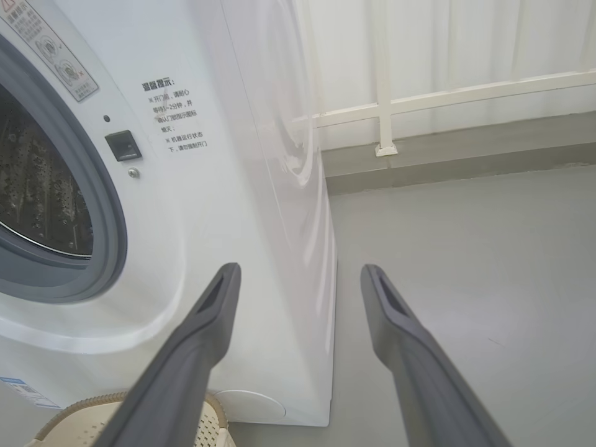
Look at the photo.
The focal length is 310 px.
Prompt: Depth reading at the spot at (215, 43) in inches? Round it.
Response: 7 inches

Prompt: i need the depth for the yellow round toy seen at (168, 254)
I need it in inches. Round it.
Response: yellow round toy not found

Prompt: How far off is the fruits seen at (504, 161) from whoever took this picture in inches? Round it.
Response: not in the image

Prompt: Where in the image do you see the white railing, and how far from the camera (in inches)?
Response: (484, 87), 35 inches

